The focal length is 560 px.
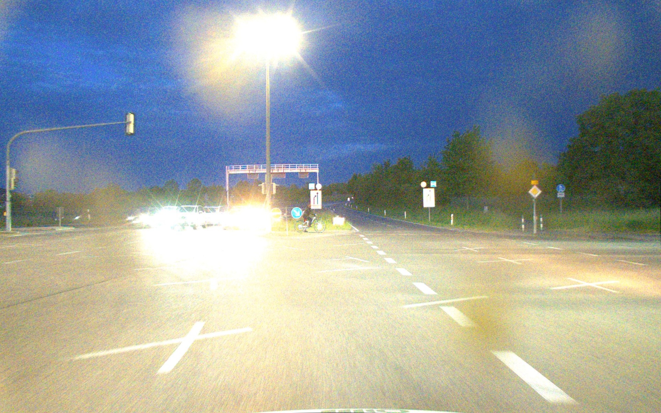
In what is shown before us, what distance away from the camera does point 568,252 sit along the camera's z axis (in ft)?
66.9

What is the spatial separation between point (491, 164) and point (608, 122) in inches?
677

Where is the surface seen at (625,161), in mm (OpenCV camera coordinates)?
(25941, -3585, 49880)

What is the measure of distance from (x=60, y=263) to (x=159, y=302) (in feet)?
25.3

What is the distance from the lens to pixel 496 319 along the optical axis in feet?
25.8

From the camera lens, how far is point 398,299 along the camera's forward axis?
9.63m

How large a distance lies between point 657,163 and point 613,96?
20.6ft

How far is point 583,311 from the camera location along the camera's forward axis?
8.68 meters

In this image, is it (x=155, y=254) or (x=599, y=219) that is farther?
(x=599, y=219)

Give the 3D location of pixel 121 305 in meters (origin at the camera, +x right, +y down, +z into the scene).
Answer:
(-3.37, 1.53, 8.75)

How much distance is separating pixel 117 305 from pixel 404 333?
468 centimetres

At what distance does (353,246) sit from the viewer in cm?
2278

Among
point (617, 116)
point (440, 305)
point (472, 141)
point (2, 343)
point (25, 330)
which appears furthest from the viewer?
point (472, 141)

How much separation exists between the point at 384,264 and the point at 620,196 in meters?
41.8

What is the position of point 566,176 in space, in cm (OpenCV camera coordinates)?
(2005, -224, 4831)

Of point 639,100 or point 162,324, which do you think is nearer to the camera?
point 162,324

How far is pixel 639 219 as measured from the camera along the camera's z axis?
34863 mm

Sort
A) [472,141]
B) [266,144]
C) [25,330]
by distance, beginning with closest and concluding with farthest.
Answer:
[25,330] → [266,144] → [472,141]

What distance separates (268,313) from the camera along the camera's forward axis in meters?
8.23

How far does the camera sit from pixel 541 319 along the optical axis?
7.95 m

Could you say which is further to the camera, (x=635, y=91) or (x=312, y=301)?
(x=635, y=91)

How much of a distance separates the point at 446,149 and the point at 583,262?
149 feet

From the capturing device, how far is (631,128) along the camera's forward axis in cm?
4511
